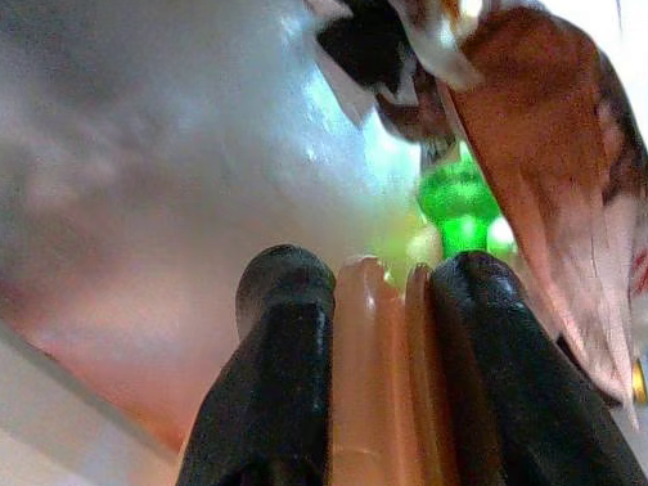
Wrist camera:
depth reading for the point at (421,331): 8.5 cm.
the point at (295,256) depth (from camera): 9.8 cm.
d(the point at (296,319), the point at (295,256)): 2.6 cm.
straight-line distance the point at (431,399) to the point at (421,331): 1.4 cm.
